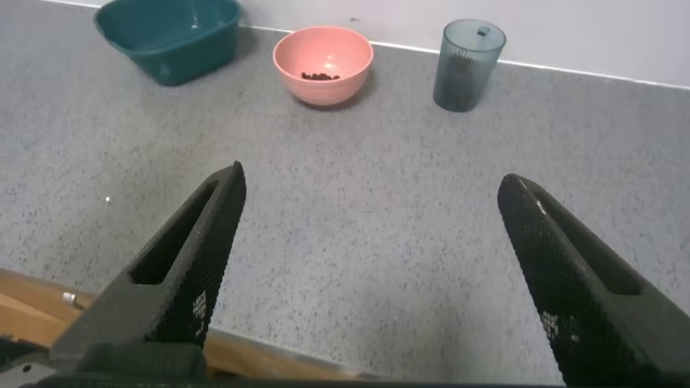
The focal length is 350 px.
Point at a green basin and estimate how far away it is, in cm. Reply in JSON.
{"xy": [170, 35], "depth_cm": 65.8}
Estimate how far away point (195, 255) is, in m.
0.084
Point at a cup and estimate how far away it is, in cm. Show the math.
Position in the image: (468, 65)
Edge pixels: (437, 60), (491, 70)
Span in the image = sqrt((491 - 437)^2 + (70 - 60)^2) = 55 px
Real span ≈ 7.6 cm
Distance = focal length * real span / span in the image = 350 * 7.6 / 55 = 48.4 cm
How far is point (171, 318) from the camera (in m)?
0.071
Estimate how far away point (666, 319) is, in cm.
7.0
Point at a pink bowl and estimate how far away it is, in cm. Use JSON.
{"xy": [322, 65], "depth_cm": 58.4}
